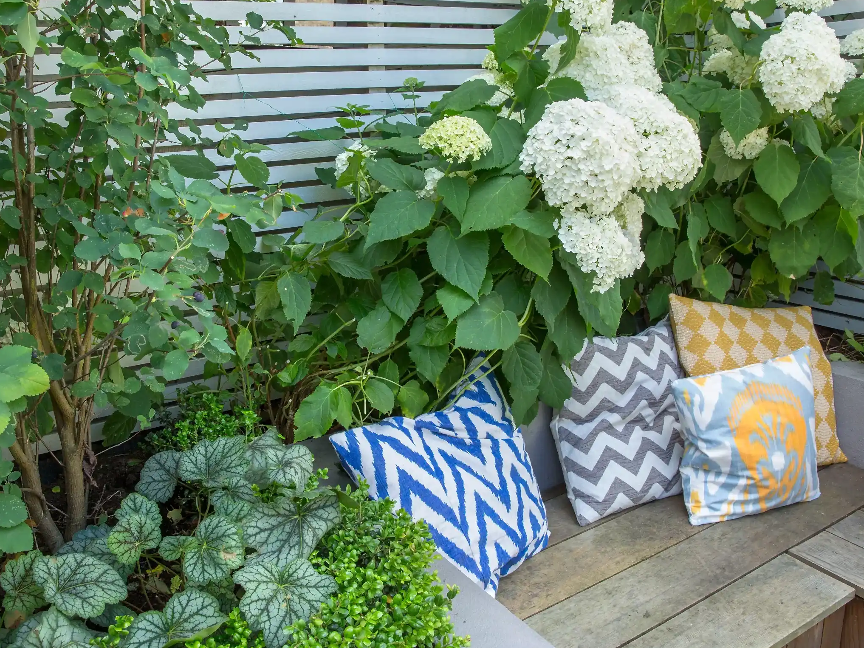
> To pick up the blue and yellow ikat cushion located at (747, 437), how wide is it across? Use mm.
354 mm
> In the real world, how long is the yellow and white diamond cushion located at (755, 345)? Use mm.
610 mm
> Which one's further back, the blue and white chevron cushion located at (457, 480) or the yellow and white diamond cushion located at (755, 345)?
the yellow and white diamond cushion
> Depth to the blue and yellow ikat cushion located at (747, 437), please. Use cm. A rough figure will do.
198 cm
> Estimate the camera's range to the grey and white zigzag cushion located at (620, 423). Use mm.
2051 mm
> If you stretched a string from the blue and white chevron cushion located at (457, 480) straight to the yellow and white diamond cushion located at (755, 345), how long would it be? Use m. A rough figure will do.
0.97 m
